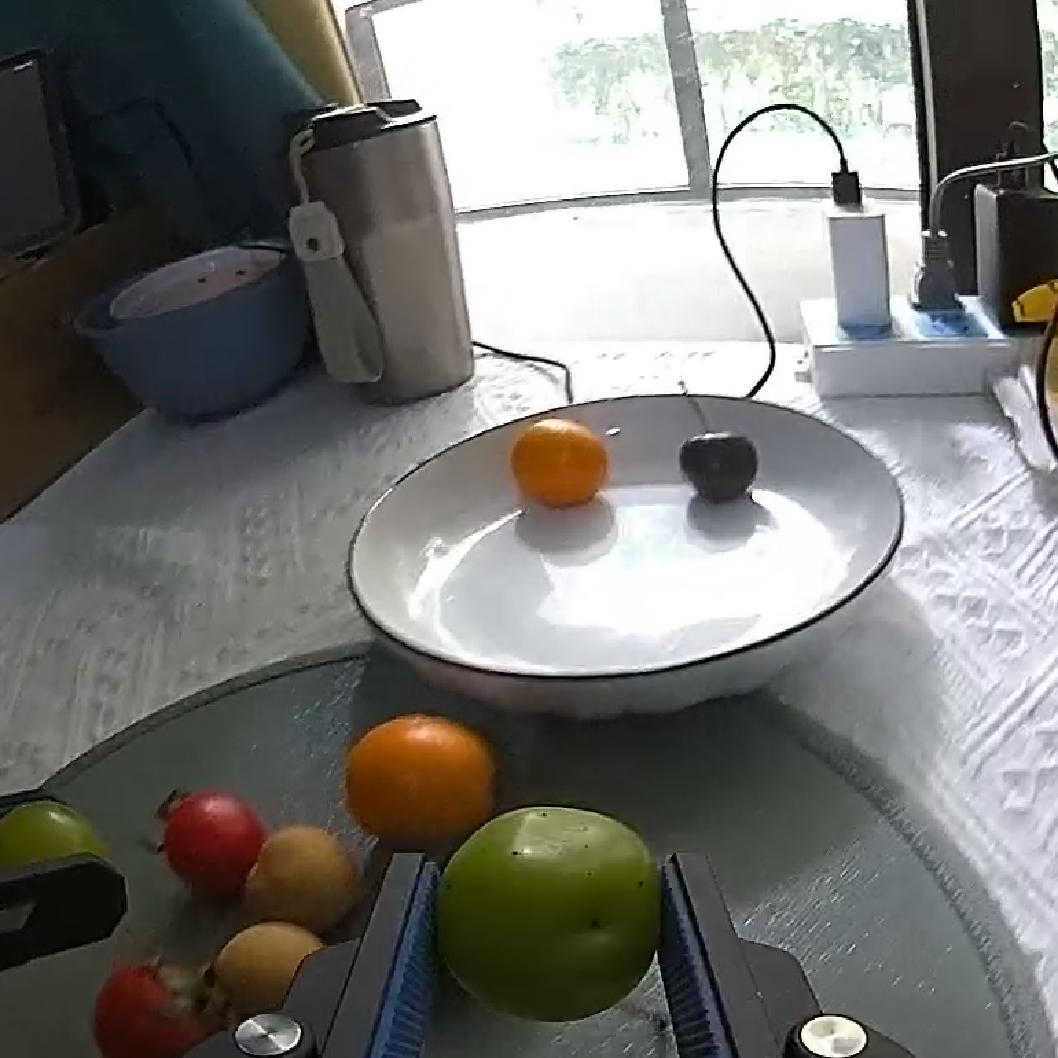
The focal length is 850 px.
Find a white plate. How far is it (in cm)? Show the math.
Pixel: (627, 594)
Endpoints: (349, 580), (902, 532)
Span in the image = √((902 − 349)² + (580 − 532)²) = 555 px
Real span ≈ 16.8 cm
Depth = focal length × real span ÷ span in the image = 850 × 16.8 ÷ 555 = 25.7 cm
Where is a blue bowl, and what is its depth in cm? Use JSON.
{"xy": [201, 333], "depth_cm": 42.4}
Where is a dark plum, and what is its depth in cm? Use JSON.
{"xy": [716, 466], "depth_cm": 29.1}
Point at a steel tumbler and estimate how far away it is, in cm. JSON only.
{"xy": [384, 257], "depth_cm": 38.9}
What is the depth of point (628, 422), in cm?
33.0
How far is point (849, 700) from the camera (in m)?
0.224
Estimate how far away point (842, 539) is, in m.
0.260
